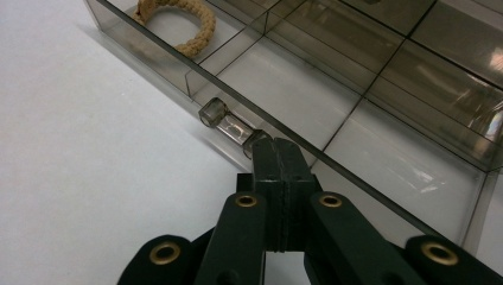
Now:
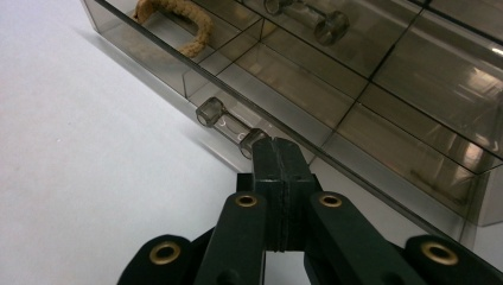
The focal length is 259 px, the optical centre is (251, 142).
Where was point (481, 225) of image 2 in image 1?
out of view
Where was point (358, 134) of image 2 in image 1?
[390, 94]
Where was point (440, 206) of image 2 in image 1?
[466, 157]
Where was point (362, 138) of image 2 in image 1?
[394, 97]
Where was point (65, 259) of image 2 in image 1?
[142, 190]
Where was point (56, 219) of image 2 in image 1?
[129, 158]
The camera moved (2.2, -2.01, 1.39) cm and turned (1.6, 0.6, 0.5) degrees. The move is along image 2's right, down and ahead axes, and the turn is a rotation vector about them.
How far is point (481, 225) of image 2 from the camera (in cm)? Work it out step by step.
In image 1: out of view, so can't triangulate
Depth by eye: about 12.1 cm
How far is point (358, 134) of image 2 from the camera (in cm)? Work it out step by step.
In image 1: (390, 94)
Lens distortion: small
With the camera's turn undone = (390, 94) rotated by (-1.6, -0.6, -0.5) degrees = (385, 101)
Shift in y = 101 - 134 = -33 px
Pixels from centre = 101 - 142 = -41 px
Depth = (focal length * move down - pixels from centre * move ahead) / shift = (259 * (-2.01) - (-41) * 1.39) / (-33) = (-520.59 - (-56.99)) / (-33) = -463.6 / (-33) = 14.0 cm
